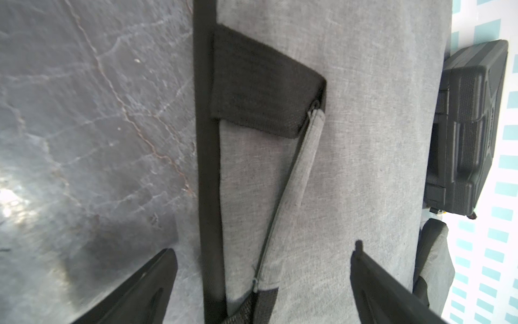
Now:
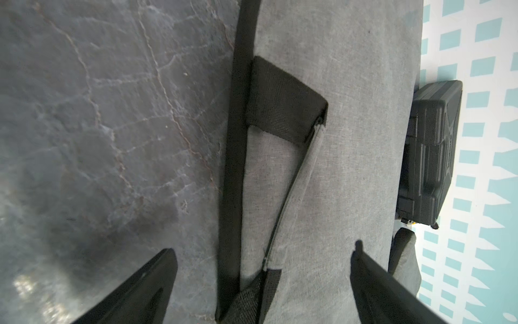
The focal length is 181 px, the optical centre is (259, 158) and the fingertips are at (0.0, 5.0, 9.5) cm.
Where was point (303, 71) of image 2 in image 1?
[289, 41]
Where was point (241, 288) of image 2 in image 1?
[228, 313]
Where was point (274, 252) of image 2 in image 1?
[266, 270]
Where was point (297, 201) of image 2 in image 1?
[293, 206]
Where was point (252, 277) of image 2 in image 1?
[241, 300]
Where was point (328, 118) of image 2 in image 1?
[330, 101]
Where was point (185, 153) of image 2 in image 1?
[148, 159]
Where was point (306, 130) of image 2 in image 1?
[298, 118]
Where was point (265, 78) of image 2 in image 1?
[233, 55]
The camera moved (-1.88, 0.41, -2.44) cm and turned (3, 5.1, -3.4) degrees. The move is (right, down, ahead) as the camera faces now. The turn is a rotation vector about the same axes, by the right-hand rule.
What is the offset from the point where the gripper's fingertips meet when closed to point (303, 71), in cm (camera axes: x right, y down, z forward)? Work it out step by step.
In image 1: (289, 41)
Lens distortion: small
Corrected for the turn = (289, 41) rotated by (-3, -5.1, 3.4) degrees = (278, 57)
Parallax in x = 278 - 303 = -25 px
Pixels from centre = 278 - 259 = 19 px
Depth = (focal length * move right - pixels from centre * move ahead) / parallax = (181 * (-1.88) - 19 * (-2.44)) / (-25) = (-340.28 - (-46.36)) / (-25) = -293.92 / (-25) = 11.8 cm
Right of the camera: about 2.9 cm
Down from the camera: about -5.3 cm
From the fingertips = (right, down, depth) - fingertips = (2.9, -5.3, 11.8) - (0.0, 5.0, 9.5) = (2.9, -10.3, 2.3) cm
Between the fingers? no
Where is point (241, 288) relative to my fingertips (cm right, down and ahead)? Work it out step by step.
In image 1: (228, 313)
Lens distortion: small
Corrected for the turn = (228, 313) rotated by (-3, -5.1, 3.4) degrees = (199, 331)
Parallax in y = 331 - 288 = 43 px
Pixels from centre = 331 - 158 = 173 px
Depth = (focal length * move down - pixels from centre * move ahead) / parallax = (181 * 0.41 - 173 * (-2.44)) / 43 = (74.21 - (-422.12)) / 43 = 496.33 / 43 = 11.5 cm
Right of the camera: about -1.2 cm
Down from the camera: about 7.7 cm
From the fingertips = (right, down, depth) - fingertips = (-1.2, 7.7, 11.5) - (0.0, 5.0, 9.5) = (-1.2, 2.7, 2.0) cm
Between the fingers? no
